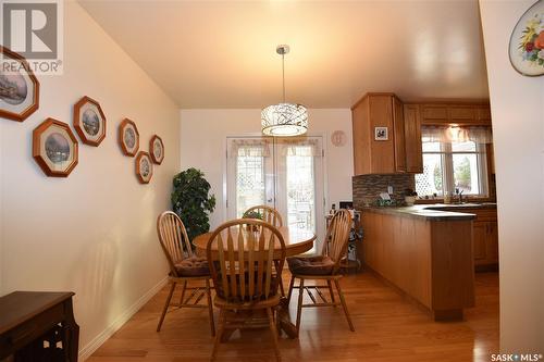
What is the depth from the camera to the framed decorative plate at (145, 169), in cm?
270.9
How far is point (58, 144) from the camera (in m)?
1.478
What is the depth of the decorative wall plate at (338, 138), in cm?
413.3
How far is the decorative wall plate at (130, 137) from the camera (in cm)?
239.6
